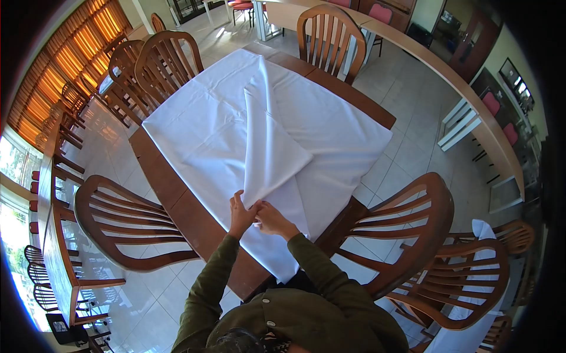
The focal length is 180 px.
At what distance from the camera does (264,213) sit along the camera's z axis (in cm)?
48.9

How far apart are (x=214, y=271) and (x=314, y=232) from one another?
0.33m

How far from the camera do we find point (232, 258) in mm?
390

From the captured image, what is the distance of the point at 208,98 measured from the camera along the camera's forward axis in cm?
75.4

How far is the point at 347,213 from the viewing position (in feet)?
2.86

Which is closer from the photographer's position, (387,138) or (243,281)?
(243,281)

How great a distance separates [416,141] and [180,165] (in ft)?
6.48

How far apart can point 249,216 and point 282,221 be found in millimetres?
90

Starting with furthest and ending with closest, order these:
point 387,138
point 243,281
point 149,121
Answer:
point 149,121
point 387,138
point 243,281

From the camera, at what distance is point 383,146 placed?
62.7 centimetres

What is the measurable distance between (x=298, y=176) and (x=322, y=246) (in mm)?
431

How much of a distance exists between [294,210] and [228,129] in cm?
40.4

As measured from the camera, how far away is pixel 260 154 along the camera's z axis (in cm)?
62.7

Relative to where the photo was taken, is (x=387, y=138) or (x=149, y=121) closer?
(x=387, y=138)

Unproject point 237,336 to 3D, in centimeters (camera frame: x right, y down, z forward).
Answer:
(-5.2, 20.4, 17.1)

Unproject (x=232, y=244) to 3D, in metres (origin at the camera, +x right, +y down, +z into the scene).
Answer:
(-0.102, 0.147, 0.402)

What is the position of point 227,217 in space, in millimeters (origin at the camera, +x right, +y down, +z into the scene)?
(-160, 114, 568)

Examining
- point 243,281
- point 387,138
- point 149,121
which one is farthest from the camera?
point 149,121

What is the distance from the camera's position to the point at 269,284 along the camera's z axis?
1.712 feet

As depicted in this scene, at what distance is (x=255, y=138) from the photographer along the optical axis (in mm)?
647

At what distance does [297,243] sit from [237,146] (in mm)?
413

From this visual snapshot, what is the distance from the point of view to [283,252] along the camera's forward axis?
20.47 inches

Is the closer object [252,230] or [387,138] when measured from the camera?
[252,230]
